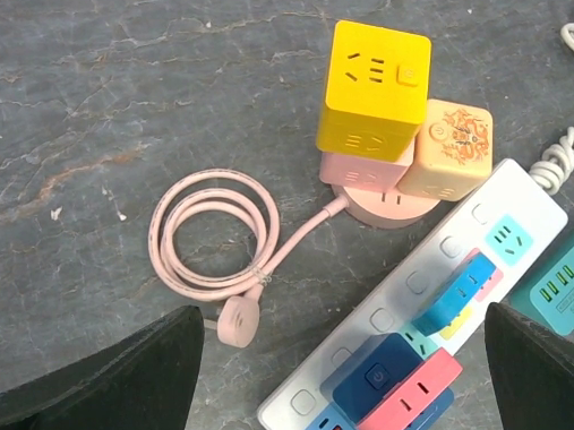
(1) After spinning the image half a turn, is the pink plug at (410, 396) on the right-hand side?
Solution: No.
(2) Hauling the light blue plug at (457, 291) over to the dark blue plug at (369, 377), which side of the light blue plug at (457, 291) is the trailing side, right or left?
Solution: Right.
(3) To set a block down between the light blue plug at (457, 291) and the dark blue plug at (369, 377) in the image, which side of the light blue plug at (457, 291) should it go on, right or left?
Solution: Left.
(4) If you scatter-plot the objects' pixel coordinates on matplotlib's default y-up axes without inverting them, which of the pink plug at (410, 396) or the light blue plug at (457, 291) is plotted higher?
Solution: The pink plug.
